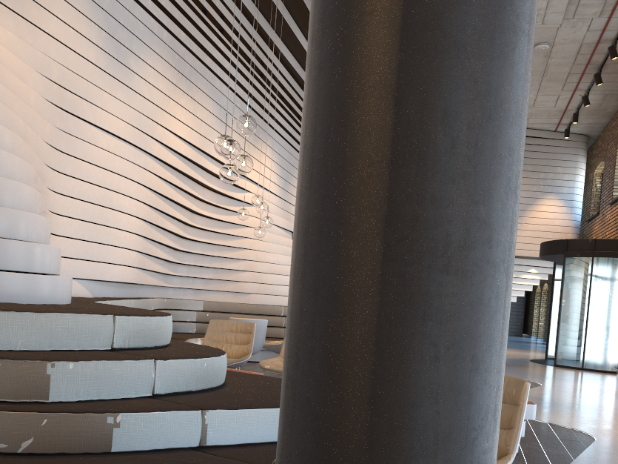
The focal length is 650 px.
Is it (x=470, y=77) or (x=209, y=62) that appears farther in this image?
(x=209, y=62)

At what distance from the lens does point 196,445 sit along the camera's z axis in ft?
8.81

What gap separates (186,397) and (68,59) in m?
3.96

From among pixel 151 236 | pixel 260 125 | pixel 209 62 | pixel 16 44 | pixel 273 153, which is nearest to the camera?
pixel 16 44

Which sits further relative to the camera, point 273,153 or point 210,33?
point 273,153

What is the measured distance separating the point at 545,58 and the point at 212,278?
8.15 meters

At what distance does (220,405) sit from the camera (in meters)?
2.83

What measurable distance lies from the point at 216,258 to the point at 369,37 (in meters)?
9.52

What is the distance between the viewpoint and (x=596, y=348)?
1364cm

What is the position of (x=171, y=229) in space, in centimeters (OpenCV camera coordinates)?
(-180, -3, 855)

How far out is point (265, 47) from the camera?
36.8 ft

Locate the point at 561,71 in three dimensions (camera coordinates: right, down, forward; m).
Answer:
(5.21, -3.26, 14.29)

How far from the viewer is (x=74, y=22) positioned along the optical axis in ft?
19.4

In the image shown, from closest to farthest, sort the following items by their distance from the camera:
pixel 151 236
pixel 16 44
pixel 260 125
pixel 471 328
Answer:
1. pixel 471 328
2. pixel 16 44
3. pixel 151 236
4. pixel 260 125

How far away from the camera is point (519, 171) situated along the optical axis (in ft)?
3.51

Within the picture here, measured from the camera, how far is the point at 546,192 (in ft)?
61.2

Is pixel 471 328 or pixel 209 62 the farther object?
pixel 209 62

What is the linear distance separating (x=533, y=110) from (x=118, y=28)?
12738 millimetres

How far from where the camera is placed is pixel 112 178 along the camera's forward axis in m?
6.55

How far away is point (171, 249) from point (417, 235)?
8430mm

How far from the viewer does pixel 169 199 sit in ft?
27.2

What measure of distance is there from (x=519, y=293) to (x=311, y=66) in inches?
782

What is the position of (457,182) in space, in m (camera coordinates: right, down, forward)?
(0.21, -0.07, 0.97)
